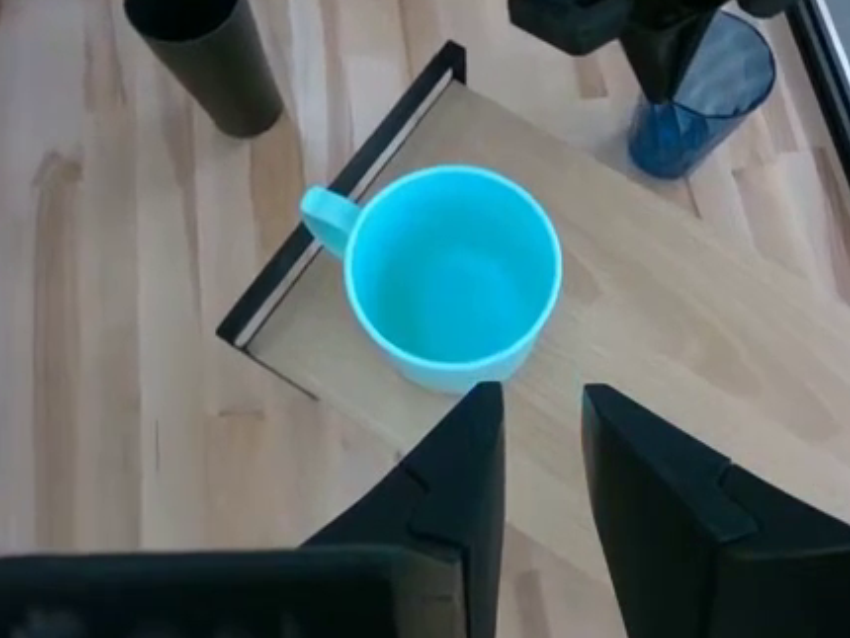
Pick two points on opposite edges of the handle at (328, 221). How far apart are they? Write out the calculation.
True span ~ 2.4 cm
Opposite edges: (301, 209), (350, 231)
Apparent span = sqrt((350 - 301)**2 + (231 - 209)**2) = 54 px
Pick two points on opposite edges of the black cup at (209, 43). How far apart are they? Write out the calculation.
True span ~ 6.7 cm
Opposite edges: (174, 71), (250, 11)
Apparent span = sqrt((250 - 174)**2 + (71 - 11)**2) = 97 px
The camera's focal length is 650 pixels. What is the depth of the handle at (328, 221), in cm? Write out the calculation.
Distance from the camera = focal length * true span / apparent span = 650 * 2.4 / 54 = 28.9 cm
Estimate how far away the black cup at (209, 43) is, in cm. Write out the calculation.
Distance from the camera = focal length * true span / apparent span = 650 * 6.7 / 97 = 44.9 cm
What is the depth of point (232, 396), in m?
0.47
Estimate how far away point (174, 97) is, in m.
0.55
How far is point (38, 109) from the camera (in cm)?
53.6
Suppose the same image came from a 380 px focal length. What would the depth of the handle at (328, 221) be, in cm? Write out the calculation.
Distance from the camera = focal length * true span / apparent span = 380 * 2.4 / 54 = 16.9 cm
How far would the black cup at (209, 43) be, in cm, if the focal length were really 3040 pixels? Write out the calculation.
Distance from the camera = focal length * true span / apparent span = 3040 * 6.7 / 97 = 210.0 cm
